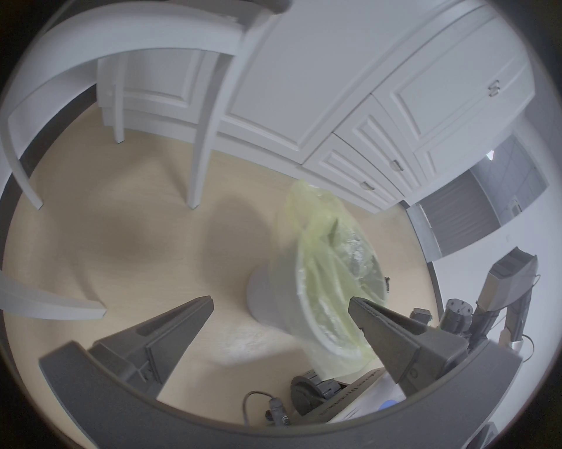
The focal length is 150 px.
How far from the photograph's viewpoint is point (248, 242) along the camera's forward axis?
1.361ft

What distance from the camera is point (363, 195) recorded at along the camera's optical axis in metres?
0.806

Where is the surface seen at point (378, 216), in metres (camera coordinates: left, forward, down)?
(-0.770, 1.073, -0.073)

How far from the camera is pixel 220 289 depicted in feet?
1.052

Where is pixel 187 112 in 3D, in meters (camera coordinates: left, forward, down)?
(0.278, 0.343, -0.340)

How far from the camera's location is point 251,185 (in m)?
0.517

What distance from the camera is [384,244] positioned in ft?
3.015

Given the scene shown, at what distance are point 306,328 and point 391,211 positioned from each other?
5.829 ft

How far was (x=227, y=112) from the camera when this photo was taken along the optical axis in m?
0.375

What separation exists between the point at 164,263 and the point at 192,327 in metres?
0.298

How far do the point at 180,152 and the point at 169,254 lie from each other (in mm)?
339

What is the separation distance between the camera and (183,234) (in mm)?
326

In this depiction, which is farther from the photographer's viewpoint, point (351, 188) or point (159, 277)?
point (351, 188)

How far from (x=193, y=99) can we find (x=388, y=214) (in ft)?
5.400

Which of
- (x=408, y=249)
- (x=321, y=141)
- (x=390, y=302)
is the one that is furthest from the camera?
(x=408, y=249)

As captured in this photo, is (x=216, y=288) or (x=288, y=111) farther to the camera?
(x=288, y=111)

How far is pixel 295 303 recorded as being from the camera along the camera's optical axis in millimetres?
153

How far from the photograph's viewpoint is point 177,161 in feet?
1.298

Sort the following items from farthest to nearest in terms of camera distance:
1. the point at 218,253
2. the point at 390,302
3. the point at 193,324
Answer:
the point at 390,302, the point at 218,253, the point at 193,324

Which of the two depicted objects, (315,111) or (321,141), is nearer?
(315,111)

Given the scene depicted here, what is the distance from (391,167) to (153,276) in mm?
955

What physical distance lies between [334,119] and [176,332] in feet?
1.905

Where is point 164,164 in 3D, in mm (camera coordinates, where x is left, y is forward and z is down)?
(346, 366, -183)
